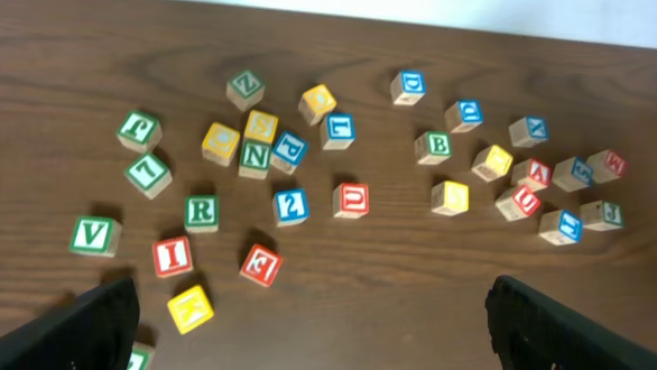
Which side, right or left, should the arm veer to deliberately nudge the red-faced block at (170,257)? left
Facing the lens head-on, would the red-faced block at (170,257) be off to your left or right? right
